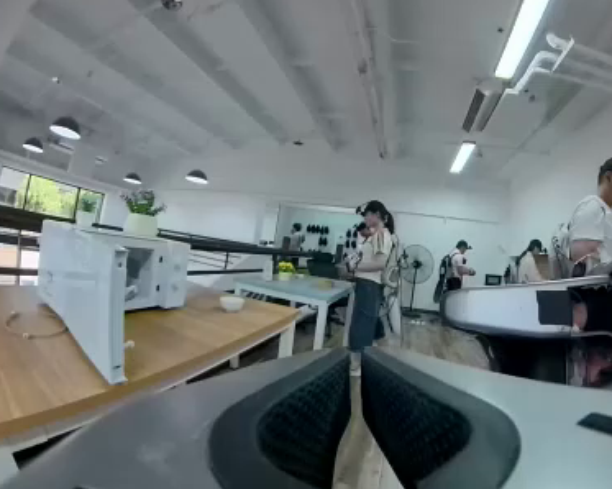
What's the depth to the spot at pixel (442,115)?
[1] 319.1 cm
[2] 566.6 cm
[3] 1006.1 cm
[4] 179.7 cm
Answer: 1
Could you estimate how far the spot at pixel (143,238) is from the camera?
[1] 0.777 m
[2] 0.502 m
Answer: 1
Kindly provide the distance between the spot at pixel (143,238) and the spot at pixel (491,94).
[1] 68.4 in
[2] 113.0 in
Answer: 2
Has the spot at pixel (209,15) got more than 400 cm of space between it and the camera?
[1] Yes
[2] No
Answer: 2
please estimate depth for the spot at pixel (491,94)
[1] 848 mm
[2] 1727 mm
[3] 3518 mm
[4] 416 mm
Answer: 2
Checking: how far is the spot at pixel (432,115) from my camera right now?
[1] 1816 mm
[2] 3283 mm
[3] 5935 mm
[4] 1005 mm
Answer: 2
